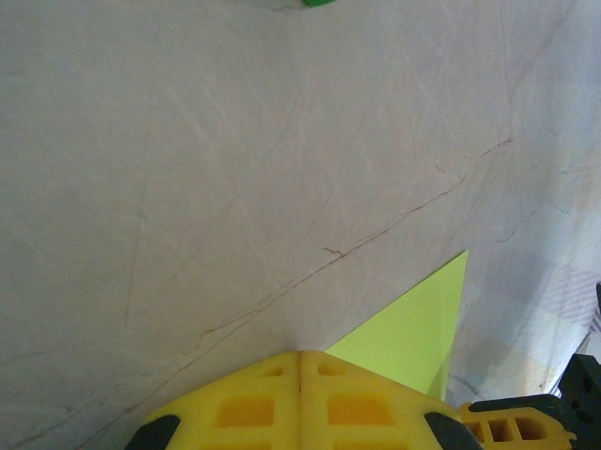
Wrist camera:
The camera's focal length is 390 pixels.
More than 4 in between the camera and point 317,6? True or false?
false
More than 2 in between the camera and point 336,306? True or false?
true
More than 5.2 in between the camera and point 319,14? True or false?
false
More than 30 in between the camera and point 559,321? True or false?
false
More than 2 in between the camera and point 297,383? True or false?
true
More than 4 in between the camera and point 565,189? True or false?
true
